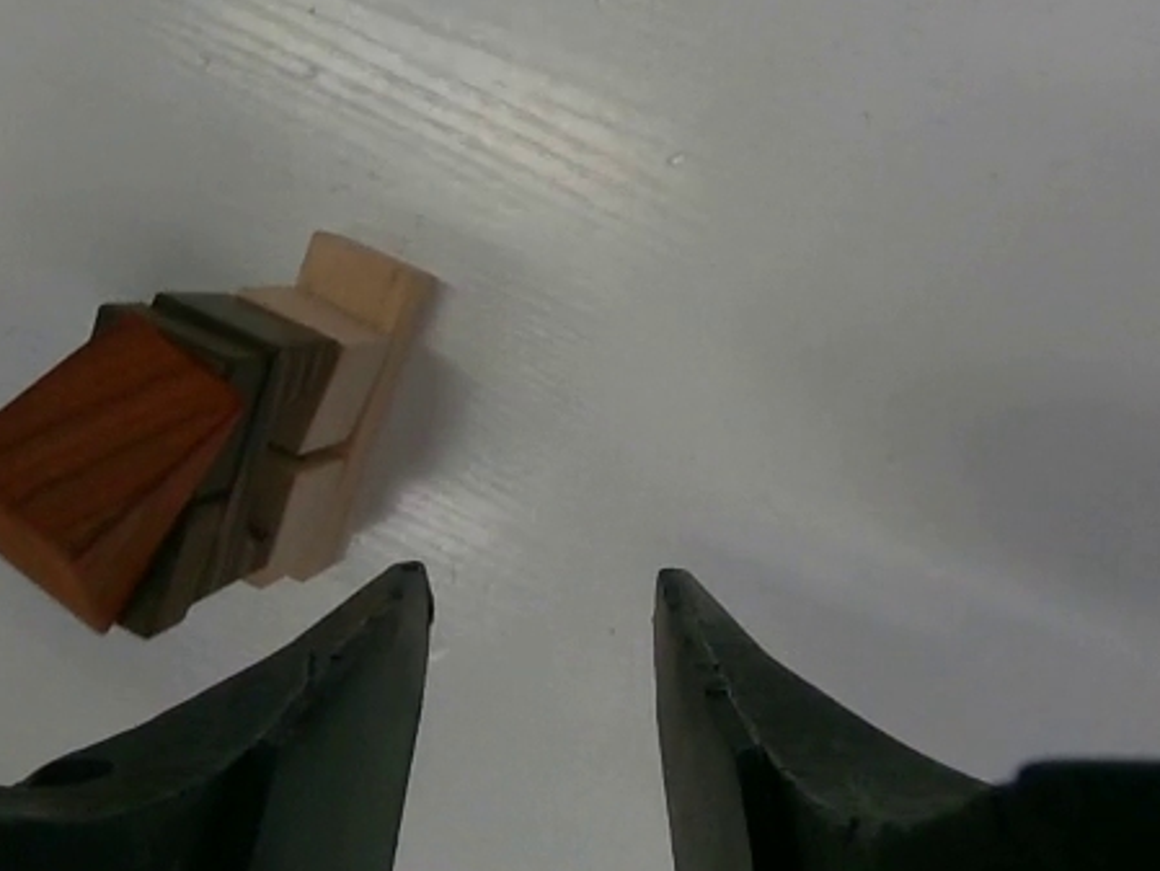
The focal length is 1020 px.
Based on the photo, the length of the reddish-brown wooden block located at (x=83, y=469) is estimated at 5 cm.
